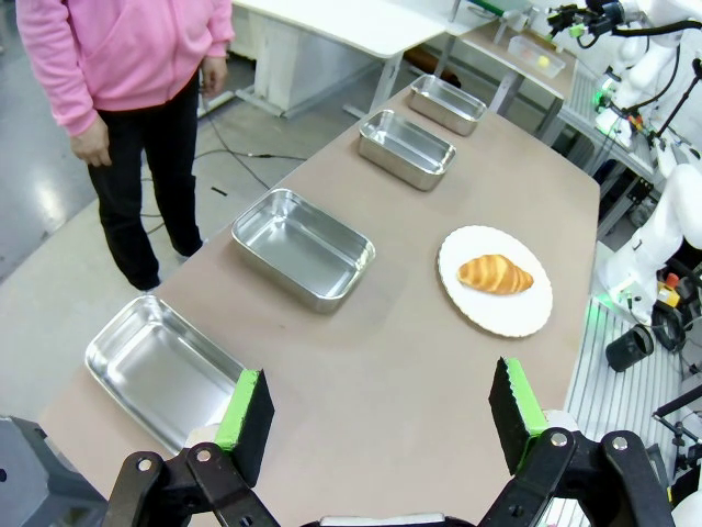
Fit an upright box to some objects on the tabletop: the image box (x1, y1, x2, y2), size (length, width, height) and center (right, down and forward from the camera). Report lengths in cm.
1. rectangular metal tray: [86, 295, 242, 452]; [16.6, 12.9, 4.5]; [-22.3, 12.6, 42.1] cm
2. rectangular metal tray: [231, 189, 375, 313]; [18.4, 13.4, 5.3]; [-7.3, -1.6, 56.4] cm

